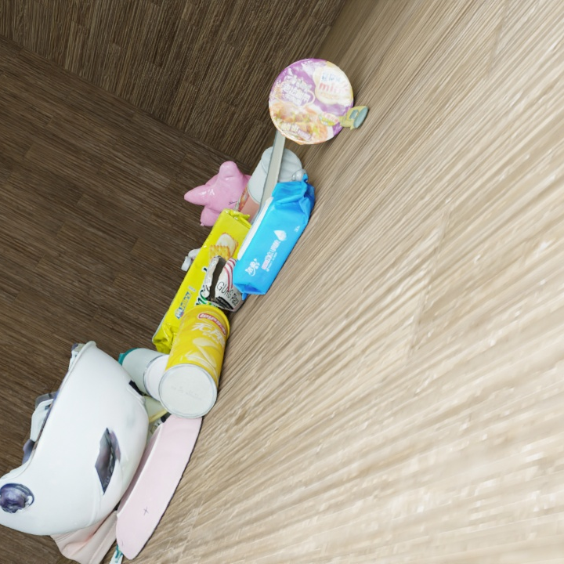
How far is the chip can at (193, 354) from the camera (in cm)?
91.7
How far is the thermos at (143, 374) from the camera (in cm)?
109.9
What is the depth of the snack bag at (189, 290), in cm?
112.3
